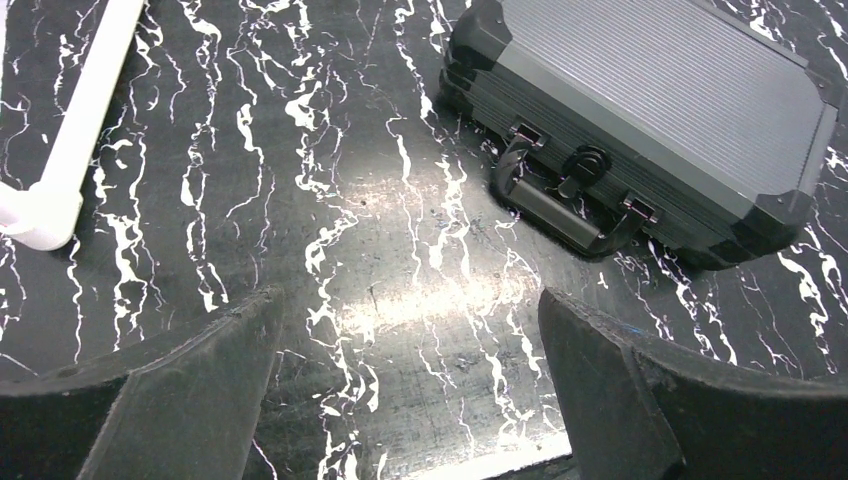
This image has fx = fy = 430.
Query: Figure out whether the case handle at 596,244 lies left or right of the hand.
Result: Right.
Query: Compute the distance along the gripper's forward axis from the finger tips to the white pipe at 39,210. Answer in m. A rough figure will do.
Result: Approximately 0.13 m.
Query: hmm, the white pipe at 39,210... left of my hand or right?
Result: Left.
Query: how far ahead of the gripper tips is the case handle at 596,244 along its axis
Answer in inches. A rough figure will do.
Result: Approximately 7 in.
